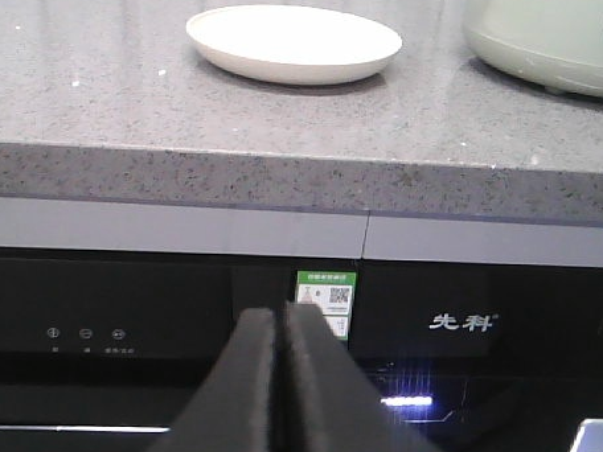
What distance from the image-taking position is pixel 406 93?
552 millimetres

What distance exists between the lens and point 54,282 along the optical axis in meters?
0.47

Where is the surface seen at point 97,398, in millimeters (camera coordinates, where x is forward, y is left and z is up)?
(531, 164, -138)

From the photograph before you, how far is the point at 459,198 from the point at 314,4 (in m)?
0.47

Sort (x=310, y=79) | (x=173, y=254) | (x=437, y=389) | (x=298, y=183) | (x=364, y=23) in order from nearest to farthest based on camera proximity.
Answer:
(x=298, y=183), (x=173, y=254), (x=310, y=79), (x=437, y=389), (x=364, y=23)

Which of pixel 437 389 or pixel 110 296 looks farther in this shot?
pixel 437 389

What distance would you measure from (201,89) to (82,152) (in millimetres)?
135

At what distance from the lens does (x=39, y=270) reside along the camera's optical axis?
46.9 centimetres

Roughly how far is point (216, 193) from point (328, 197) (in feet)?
0.25

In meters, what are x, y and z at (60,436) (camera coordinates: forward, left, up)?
(0.527, 0.191, -0.166)

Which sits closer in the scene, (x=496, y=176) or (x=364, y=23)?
(x=496, y=176)

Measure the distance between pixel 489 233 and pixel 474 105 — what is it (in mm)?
121

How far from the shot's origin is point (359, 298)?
0.51 metres

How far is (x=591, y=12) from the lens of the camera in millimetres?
509

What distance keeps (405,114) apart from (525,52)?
128 millimetres

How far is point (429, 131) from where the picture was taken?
1.579 feet

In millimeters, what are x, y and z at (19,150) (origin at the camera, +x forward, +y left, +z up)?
(412, 180, 48)

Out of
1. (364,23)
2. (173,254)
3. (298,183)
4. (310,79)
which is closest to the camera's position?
(298,183)

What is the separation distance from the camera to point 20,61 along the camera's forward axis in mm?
543

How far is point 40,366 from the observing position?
51.5cm

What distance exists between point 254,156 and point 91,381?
0.24m

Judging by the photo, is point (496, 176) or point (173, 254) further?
point (173, 254)

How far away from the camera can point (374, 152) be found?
439mm
